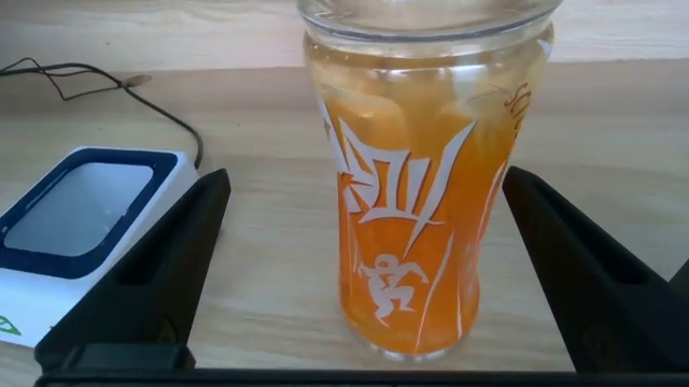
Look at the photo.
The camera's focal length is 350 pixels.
dist the spot at <646, 57> to the spot at <139, 340> (m) = 0.537
measured depth of the spot at <200, 240> (m) = 0.095
farther from viewpoint the spot at <646, 57> vs the spot at <135, 47> = spot at <135, 47>
d_depth(the spot at <301, 182>, the spot at <139, 340>) (m) = 0.225
the spot at <236, 204> range from camera (m) = 0.279
estimated depth of the spot at <643, 183> (m) = 0.259
